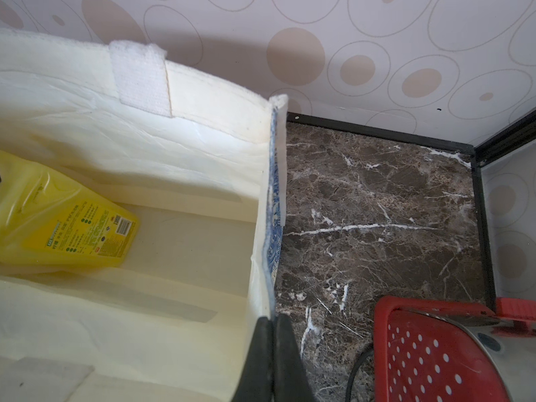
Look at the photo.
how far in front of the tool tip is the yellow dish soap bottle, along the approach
about 12.4cm
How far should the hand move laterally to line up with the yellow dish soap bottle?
left: 23.0cm
